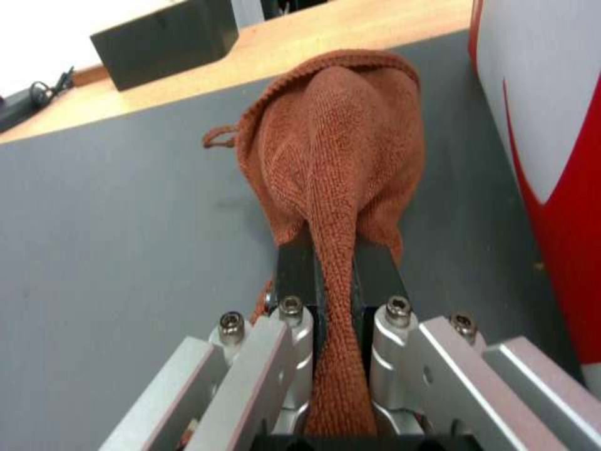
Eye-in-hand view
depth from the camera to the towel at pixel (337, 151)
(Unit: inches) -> I'd say 5.0 in.
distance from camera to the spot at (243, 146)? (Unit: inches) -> About 6.6 in.
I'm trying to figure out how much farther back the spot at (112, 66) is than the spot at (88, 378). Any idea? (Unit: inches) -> The gap is 15.3 in.
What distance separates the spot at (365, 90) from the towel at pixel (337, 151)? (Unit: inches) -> Straight line: 1.3 in.
